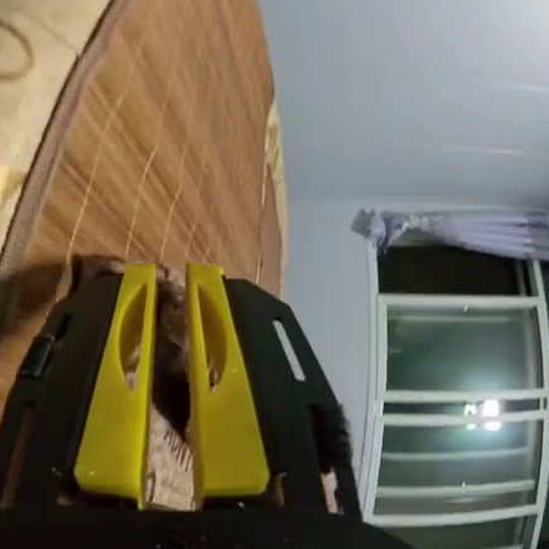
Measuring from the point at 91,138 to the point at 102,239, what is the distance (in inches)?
3.47

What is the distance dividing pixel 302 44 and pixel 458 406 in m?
3.066

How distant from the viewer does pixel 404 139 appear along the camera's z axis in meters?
2.725

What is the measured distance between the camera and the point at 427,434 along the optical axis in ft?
9.297

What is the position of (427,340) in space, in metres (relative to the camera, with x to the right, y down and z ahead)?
(1.439, 0.591, 3.143)

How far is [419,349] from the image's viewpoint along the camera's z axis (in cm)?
312.1

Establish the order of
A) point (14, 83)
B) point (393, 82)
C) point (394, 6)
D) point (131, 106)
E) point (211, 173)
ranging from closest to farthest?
point (14, 83) < point (131, 106) < point (211, 173) < point (394, 6) < point (393, 82)

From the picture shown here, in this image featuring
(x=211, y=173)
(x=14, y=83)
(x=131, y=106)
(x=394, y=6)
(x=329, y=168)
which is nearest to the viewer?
(x=14, y=83)

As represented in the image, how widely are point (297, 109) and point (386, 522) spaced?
3.359 meters

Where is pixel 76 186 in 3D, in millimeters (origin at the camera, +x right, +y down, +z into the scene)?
(-149, -69, 233)

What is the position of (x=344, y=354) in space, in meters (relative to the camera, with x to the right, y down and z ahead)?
(0.626, 0.680, 3.033)

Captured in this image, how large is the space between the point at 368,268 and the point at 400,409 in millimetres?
1279

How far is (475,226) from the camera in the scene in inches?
128.51

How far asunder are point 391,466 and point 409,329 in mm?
1201

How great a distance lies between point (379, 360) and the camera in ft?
9.929

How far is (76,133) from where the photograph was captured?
22.8 cm

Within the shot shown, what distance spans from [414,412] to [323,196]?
2.188m

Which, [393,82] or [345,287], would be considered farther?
[345,287]

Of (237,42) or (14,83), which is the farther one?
(237,42)

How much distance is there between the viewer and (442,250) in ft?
11.313

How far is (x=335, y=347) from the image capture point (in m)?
3.058

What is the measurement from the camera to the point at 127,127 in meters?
0.307

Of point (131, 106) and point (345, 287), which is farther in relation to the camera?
point (345, 287)
